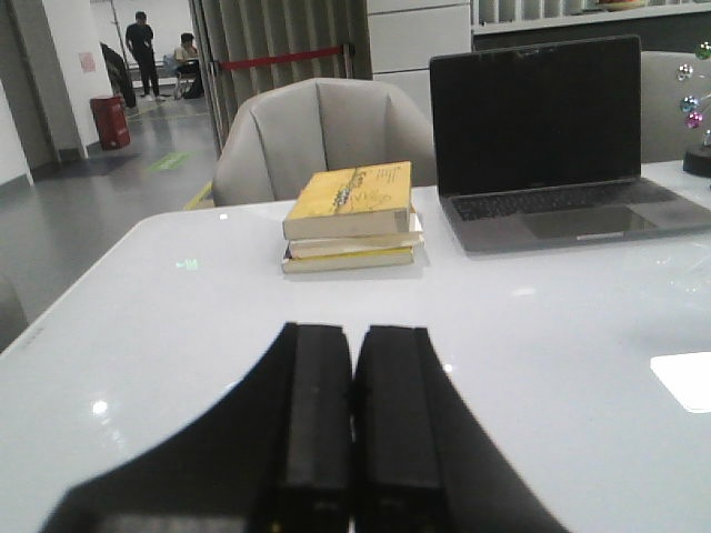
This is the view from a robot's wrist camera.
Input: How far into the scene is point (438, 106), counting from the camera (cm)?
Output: The depth is 79.7 cm.
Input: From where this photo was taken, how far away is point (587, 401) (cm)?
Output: It's 38.4 cm away.
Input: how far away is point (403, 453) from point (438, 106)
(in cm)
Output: It comes to 76.3 cm.
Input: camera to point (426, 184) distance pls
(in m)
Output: About 1.110 m from the camera.
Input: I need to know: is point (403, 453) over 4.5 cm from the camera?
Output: yes
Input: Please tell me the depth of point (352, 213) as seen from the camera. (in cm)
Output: 61.8 cm from the camera.
